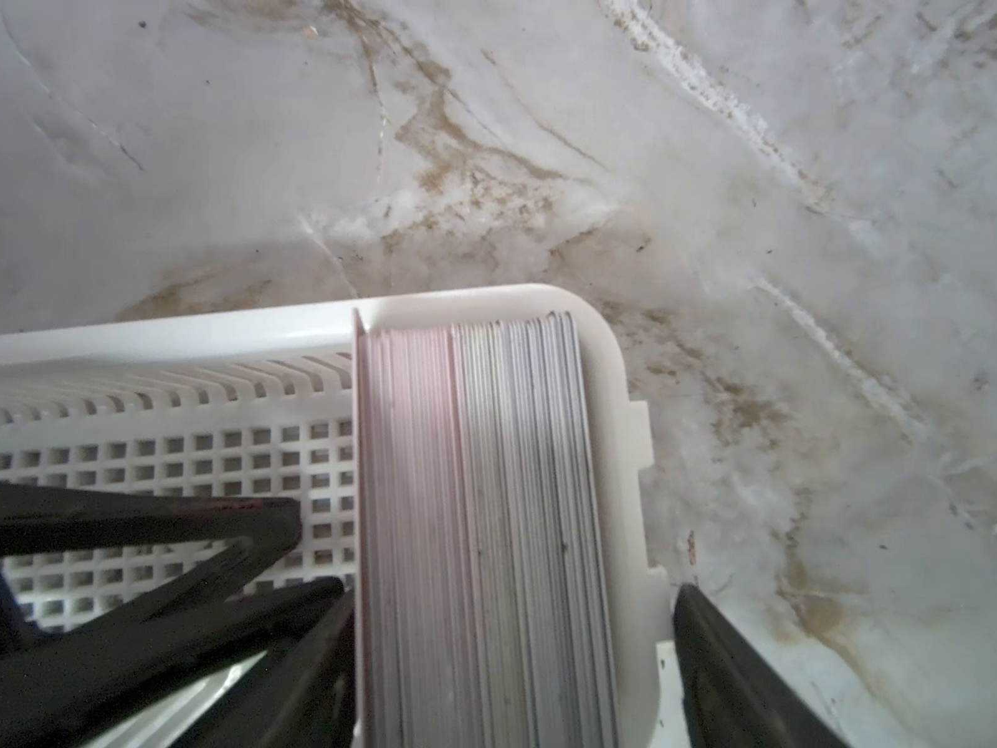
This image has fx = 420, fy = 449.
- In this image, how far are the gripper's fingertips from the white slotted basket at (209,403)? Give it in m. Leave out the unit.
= 0.12
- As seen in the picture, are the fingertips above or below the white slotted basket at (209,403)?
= below
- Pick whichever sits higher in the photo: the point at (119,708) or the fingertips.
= the fingertips
